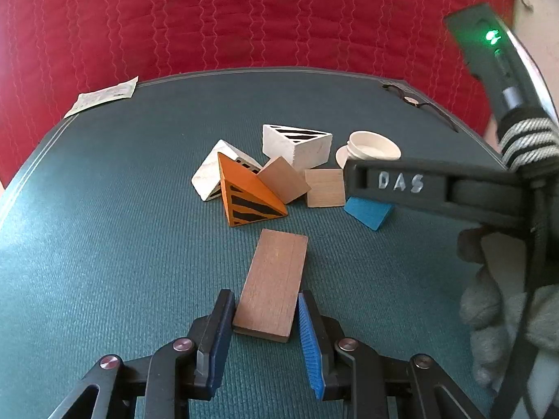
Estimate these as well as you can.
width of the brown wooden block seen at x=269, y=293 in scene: 0.026 m
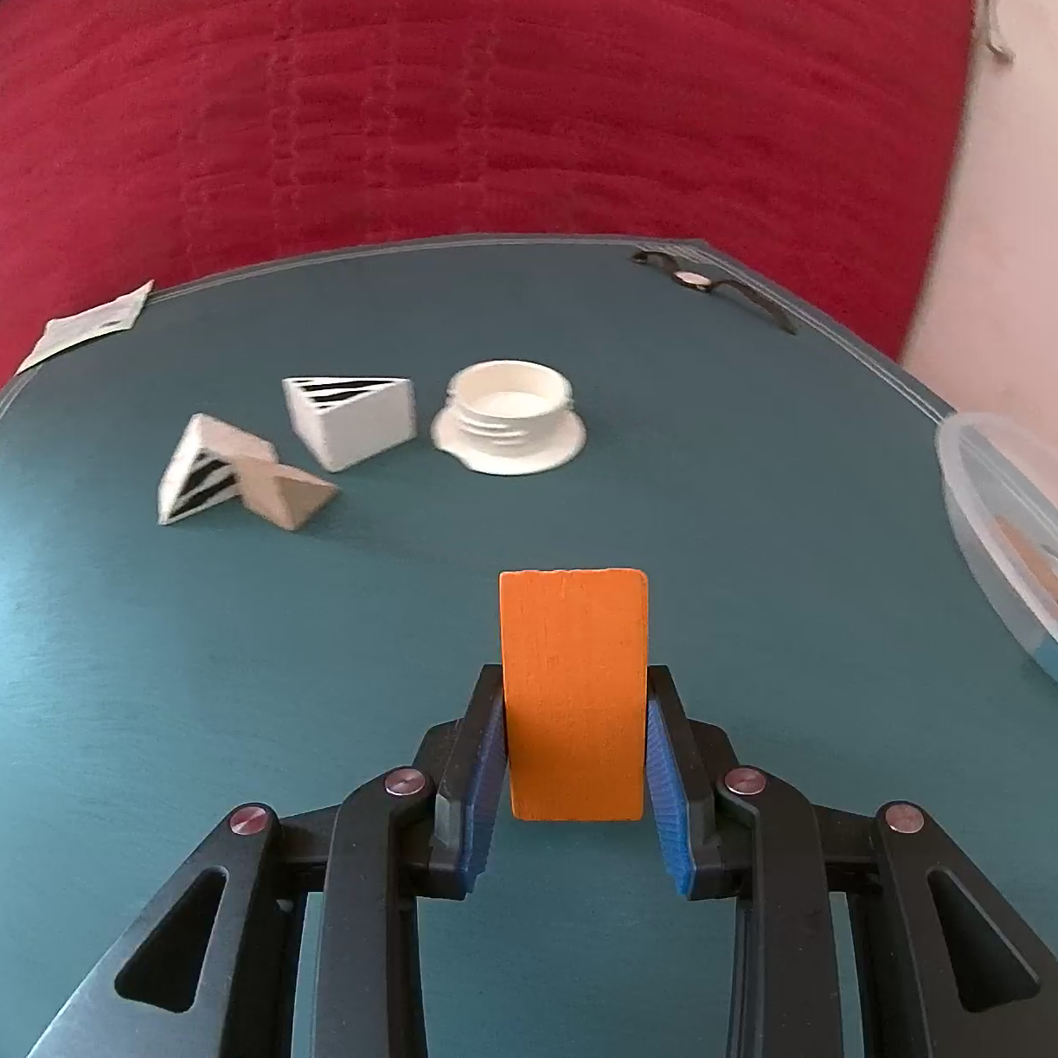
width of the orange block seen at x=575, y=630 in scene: 0.029 m
